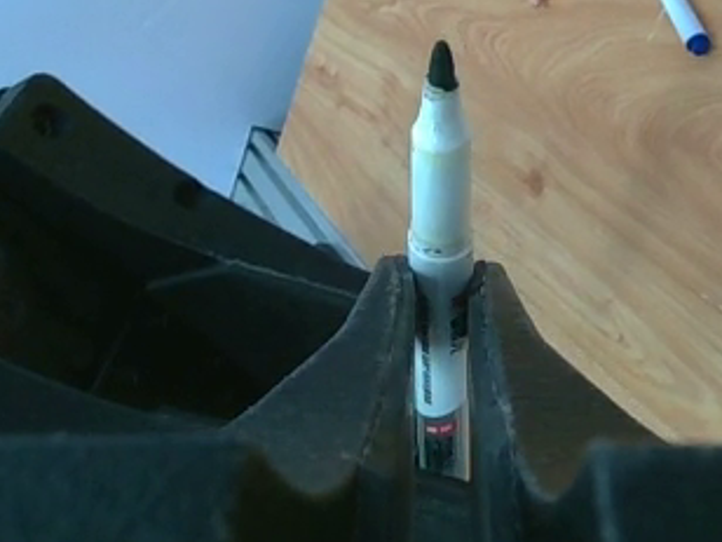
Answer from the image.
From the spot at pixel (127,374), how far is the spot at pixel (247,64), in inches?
Straight line: 24.6in.
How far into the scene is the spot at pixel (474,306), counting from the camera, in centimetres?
I'd estimate 12.3cm.
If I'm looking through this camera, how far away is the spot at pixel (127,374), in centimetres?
Estimated at 20.3cm.
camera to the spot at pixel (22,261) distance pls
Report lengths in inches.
I'd say 7.5in.
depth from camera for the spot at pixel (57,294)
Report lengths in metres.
The camera is 0.195m from the spot at pixel (57,294).
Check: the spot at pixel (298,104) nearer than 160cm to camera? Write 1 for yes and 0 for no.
1
